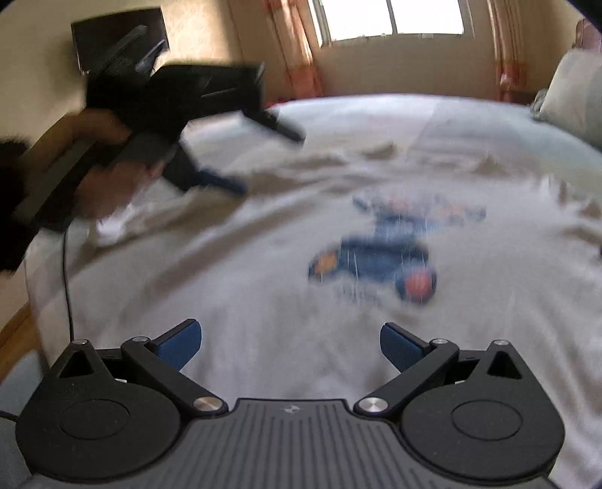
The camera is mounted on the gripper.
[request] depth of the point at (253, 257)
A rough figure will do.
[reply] 26 cm
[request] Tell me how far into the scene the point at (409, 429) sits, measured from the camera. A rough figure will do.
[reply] 5 cm
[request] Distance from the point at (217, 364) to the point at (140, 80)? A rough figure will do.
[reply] 20 cm
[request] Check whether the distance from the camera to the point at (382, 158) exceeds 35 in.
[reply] nope
